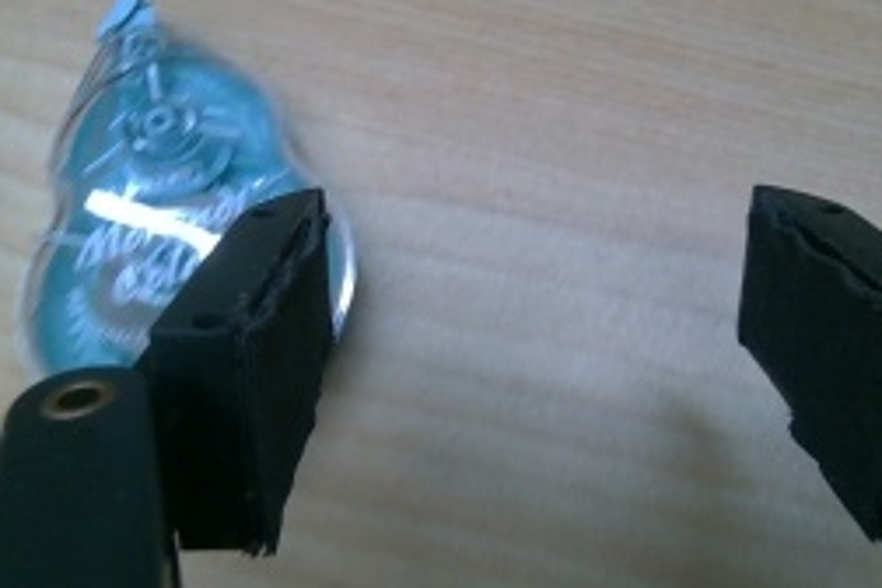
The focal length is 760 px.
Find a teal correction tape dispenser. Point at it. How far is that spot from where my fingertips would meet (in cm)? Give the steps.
Where the fingertips would meet: pixel (531, 229), depth: about 11.2 cm
Teal correction tape dispenser: pixel (169, 159), depth: about 12.8 cm
Ahead = object depth - fingertip depth = 12.8 - 11.2 = 1.6 cm
Right of the fingertips: about -6.0 cm
Down from the fingertips: about -1.1 cm
Distance = sqrt(ahead^2 + right^2 + down^2) = sqrt(1.6^2 + (-6.0)^2 + (-1.1)^2) = 6.3 cm
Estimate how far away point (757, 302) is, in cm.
9.3
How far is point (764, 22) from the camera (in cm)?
16.2
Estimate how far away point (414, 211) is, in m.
0.139
